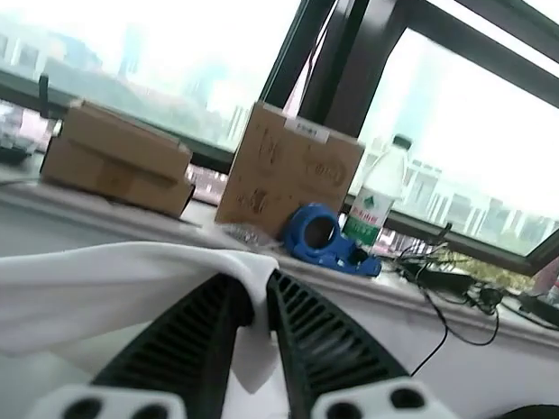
the spot at (467, 62) or the spot at (315, 104) in front: The spot at (315, 104)
closest between the bottle at pixel (378, 204) and the spot at (499, 238): The bottle at pixel (378, 204)
the spot at (474, 150) distance to camera: 0.865 metres
est. distance the spot at (499, 238) to the bottle at pixel (378, 204): 0.477 metres
